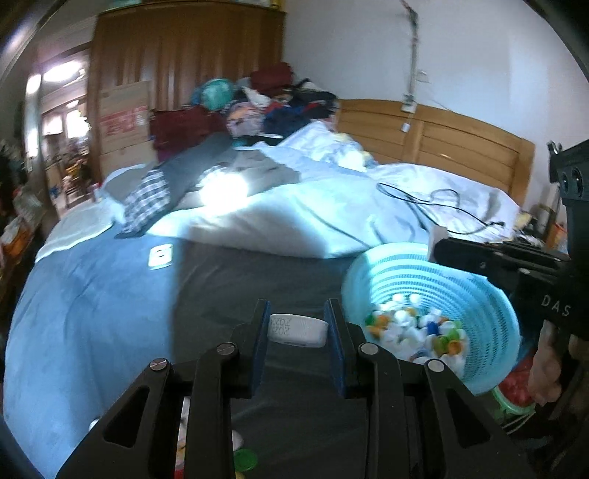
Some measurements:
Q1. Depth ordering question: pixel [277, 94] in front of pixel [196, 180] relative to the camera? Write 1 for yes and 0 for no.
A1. 0

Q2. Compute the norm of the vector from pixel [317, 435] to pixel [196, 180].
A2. 87.0 cm.

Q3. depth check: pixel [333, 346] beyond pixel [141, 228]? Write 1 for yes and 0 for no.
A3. 0

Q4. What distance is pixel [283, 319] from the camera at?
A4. 10.3 cm.

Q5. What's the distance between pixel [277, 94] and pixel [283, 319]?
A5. 200.3 cm.

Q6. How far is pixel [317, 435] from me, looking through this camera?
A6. 22.7 cm.

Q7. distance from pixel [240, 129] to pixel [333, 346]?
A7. 185.2 cm.

